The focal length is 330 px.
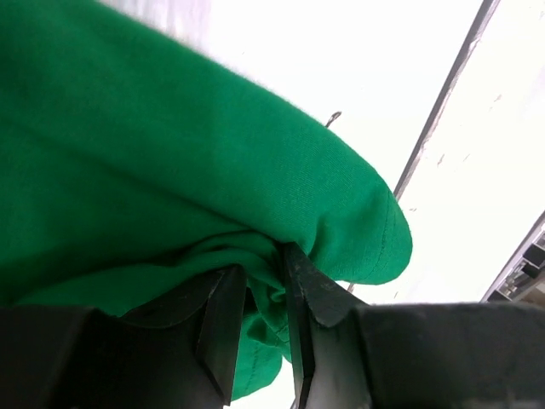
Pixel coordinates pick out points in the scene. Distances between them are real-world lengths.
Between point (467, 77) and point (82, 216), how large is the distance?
0.19m

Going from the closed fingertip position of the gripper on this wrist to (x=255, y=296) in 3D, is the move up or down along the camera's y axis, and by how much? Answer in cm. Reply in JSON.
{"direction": "down", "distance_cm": 2.2}

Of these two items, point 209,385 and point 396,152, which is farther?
point 396,152

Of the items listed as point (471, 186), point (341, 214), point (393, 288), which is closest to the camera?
point (341, 214)

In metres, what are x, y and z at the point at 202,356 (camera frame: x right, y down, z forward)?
(-0.018, 0.036, 0.080)

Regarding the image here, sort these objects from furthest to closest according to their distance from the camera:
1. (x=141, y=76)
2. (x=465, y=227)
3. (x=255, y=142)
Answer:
(x=465, y=227)
(x=255, y=142)
(x=141, y=76)

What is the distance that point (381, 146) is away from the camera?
16.7 centimetres

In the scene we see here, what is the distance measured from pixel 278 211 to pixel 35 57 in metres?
0.08

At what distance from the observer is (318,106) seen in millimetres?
128

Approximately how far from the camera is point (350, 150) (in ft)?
0.45

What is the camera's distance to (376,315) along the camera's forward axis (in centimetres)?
4.0

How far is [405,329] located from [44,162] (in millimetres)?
89

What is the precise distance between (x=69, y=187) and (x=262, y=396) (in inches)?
7.99

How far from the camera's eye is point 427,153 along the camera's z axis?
0.638ft

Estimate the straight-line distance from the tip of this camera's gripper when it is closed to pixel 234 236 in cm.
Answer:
2.8

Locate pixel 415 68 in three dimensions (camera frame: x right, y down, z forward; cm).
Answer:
(6.3, -6.3, 14.8)

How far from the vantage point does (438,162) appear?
20.6 cm

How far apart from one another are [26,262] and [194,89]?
0.07 m

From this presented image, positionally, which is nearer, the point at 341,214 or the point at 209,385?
the point at 209,385

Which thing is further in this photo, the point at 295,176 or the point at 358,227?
the point at 358,227

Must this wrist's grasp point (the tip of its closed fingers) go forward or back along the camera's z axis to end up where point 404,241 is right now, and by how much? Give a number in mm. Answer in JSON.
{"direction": "forward", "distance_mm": 25}

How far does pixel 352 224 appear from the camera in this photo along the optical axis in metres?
0.15

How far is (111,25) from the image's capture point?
0.07 m

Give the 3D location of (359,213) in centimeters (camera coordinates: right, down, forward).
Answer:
(3.9, 0.2, 15.2)

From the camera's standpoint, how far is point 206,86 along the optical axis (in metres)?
0.09

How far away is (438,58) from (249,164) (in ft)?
0.36

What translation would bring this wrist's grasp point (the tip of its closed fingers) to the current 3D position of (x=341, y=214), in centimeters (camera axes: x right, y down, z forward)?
(3.5, -1.4, -0.3)
